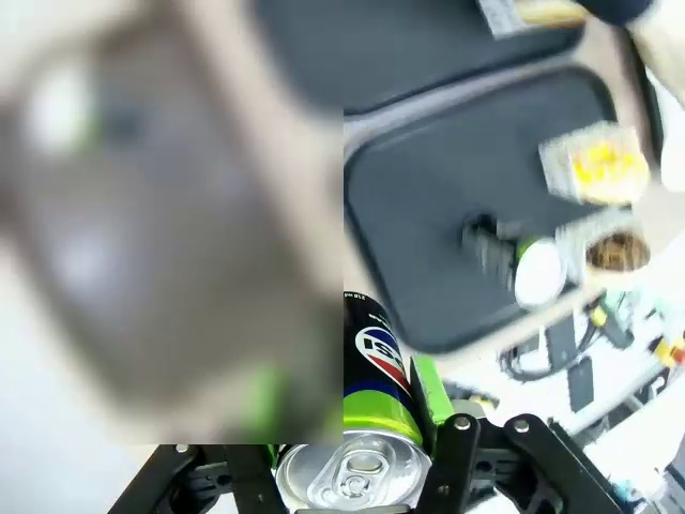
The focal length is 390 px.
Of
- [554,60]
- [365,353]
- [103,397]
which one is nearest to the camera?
[365,353]

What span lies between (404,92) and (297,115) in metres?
0.099

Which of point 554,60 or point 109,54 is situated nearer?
point 109,54

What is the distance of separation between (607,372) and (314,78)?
846 millimetres

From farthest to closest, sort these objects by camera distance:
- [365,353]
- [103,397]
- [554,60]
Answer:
[103,397], [554,60], [365,353]

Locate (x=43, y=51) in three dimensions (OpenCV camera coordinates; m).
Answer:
(-0.299, -0.210, 0.260)

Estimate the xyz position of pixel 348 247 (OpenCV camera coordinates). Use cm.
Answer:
(0.5, -1.4, 37.3)

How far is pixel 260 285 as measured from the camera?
1.229 feet

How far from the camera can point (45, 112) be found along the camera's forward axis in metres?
0.282

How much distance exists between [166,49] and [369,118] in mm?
197

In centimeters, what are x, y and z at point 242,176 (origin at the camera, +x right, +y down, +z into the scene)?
(-9.0, -7.7, 33.6)

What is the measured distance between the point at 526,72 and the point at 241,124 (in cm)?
28.5

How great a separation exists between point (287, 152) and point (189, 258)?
0.451 feet

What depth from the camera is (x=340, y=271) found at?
1.248ft

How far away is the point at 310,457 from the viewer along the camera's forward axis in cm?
11.7

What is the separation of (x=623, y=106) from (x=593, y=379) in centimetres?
60.8

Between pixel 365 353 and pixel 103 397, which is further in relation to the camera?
pixel 103 397

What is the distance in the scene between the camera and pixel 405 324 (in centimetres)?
41.0

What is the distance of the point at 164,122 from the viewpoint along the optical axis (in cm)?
30.8

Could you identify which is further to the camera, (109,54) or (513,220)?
(513,220)

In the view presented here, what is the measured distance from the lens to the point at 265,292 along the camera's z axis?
378mm

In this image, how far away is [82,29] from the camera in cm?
26.2

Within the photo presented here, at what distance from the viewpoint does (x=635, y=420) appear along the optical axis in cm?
72.5
